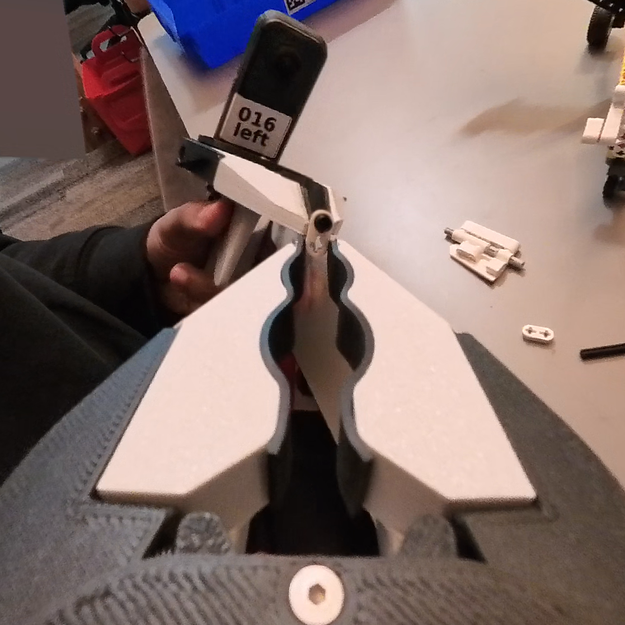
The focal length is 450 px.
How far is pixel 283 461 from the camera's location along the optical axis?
77 mm

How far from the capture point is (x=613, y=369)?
227mm

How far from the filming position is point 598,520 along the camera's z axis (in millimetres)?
62

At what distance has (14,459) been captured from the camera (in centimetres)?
22.4

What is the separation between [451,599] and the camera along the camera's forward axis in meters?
0.052

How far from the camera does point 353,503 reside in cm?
8.2

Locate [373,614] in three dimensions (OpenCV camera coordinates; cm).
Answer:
(0.7, 3.2, 5.0)

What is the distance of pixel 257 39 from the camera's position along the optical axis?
0.248 m

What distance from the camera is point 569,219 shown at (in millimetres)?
278

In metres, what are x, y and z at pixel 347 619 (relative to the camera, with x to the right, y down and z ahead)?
(0.004, 0.033, 0.050)

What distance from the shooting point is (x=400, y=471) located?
6.9 centimetres
